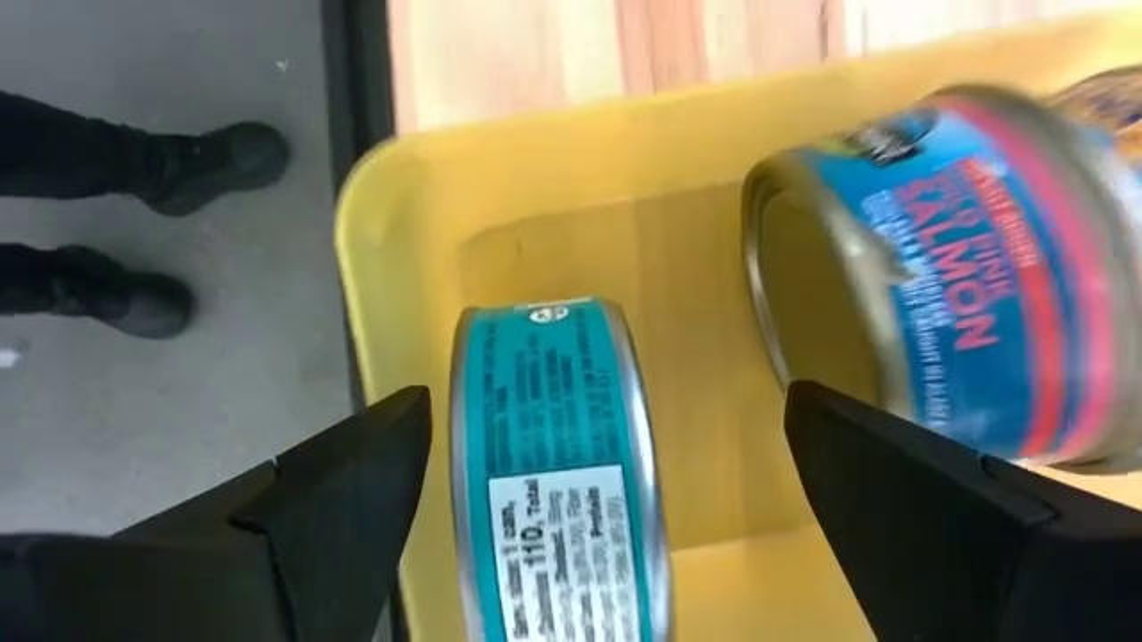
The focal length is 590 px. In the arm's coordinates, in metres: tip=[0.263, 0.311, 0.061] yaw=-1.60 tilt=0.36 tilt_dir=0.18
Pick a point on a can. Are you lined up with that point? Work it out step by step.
Can: pixel (557, 500)
Spot straight below the gripper: (625, 417)
Error right in the image ~ -0.011 m
Error up in the image ~ -0.010 m
Image right, in the arm's axes = (cos(yaw), sin(yaw)) = (cos(-1.60), sin(-1.60)) = (-0.029, -1.000)
Image up, in the arm's axes = (-sin(yaw), cos(yaw)) = (1.000, -0.029)
Move = error right * image right + error up * image up = -0.011 * (-0.029, -1.000) + (-0.010) * (1.000, -0.029) = (-0.010, 0.011) m
Target = tip + move = (0.263, 0.311) + (-0.010, 0.011) = (0.253, 0.322) m
Distance to move = sqrt((-0.010)**2 + 0.011**2) = 0.015 m
Lined up (within 0.02 m)? 0.015 < 0.02, so yes
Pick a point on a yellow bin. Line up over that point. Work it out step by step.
Yellow bin: pixel (568, 204)
Spot straight below the gripper: (625, 417)
Error right in the image ~ -0.016 m
Error up in the image ~ 0.053 m
Image right, in the arm's axes = (cos(yaw), sin(yaw)) = (cos(-1.60), sin(-1.60)) = (-0.029, -1.000)
Image up, in the arm's axes = (-sin(yaw), cos(yaw)) = (1.000, -0.029)
Move = error right * image right + error up * image up = -0.016 * (-0.029, -1.000) + 0.053 * (1.000, -0.029) = (0.053, 0.014) m
Target = tip + move = (0.263, 0.311) + (0.053, 0.014) = (0.316, 0.325) m
Distance to move = sqrt(0.053**2 + 0.014**2) = 0.055 m
Lined up before the move (within 0.02 m)? 0.055 >= 0.02, so no
